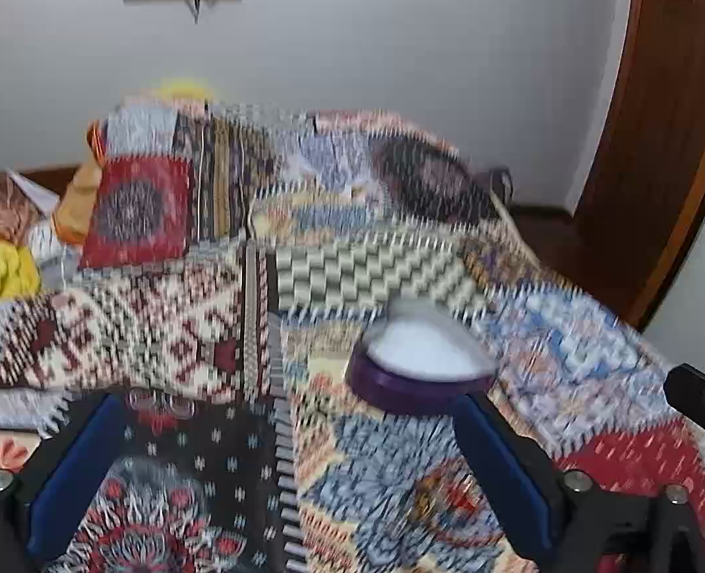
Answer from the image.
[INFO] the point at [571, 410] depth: 27.2 centimeters.
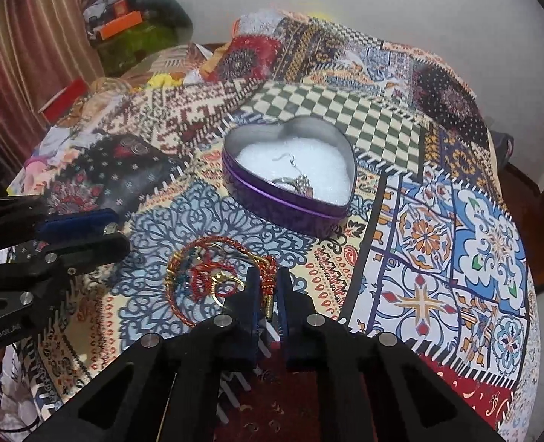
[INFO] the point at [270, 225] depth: 15.7 centimeters.
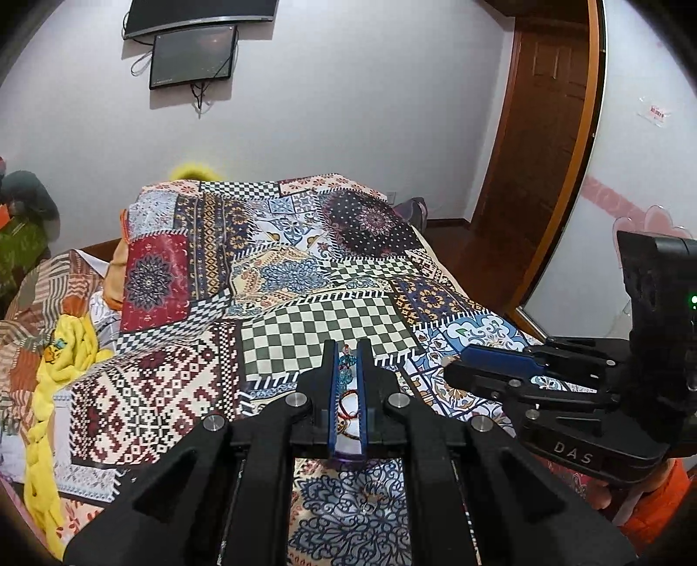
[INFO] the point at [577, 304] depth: 86.2 centimeters.
